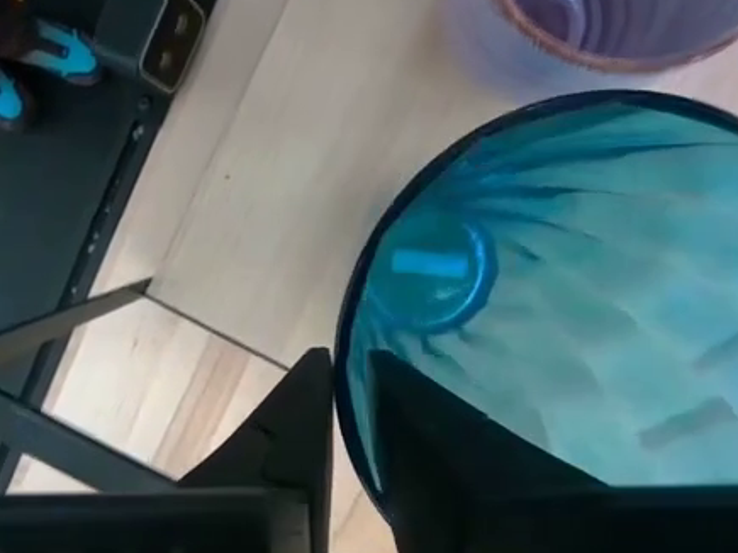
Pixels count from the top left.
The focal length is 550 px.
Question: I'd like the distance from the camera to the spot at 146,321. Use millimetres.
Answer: About 297 millimeters from the camera.

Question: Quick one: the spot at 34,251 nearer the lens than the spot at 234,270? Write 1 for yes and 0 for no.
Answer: 0

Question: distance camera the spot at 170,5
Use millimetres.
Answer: Approximately 232 millimeters.

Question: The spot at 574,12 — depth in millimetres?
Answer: It's roughly 243 millimeters from the lens.

